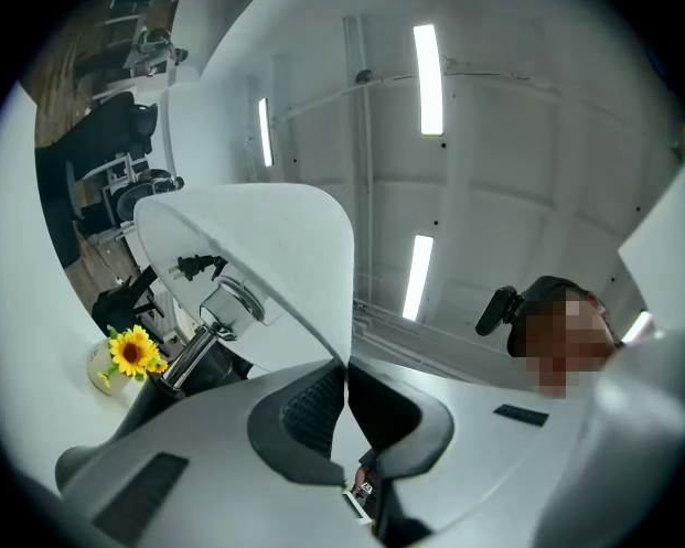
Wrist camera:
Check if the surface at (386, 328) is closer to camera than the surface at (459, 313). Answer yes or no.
no
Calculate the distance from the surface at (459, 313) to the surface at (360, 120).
3.51 metres
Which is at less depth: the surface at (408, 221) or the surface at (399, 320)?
the surface at (408, 221)
